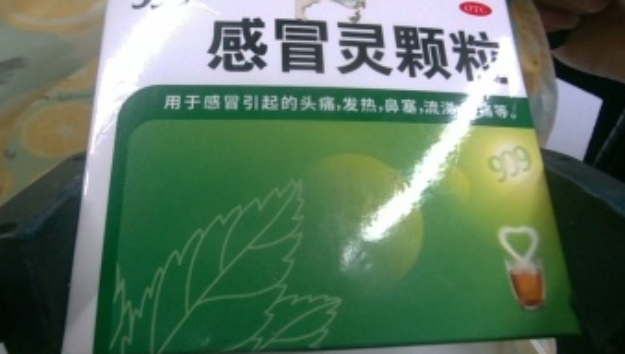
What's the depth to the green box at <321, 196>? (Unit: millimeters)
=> Around 77 millimeters.
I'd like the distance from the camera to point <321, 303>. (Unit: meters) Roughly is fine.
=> Around 0.07 meters.
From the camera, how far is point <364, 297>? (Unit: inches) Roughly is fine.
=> Around 3 inches.
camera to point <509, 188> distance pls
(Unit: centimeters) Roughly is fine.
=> Around 8 centimeters.
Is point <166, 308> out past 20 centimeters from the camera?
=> No.
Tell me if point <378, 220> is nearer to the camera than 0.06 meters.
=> No.
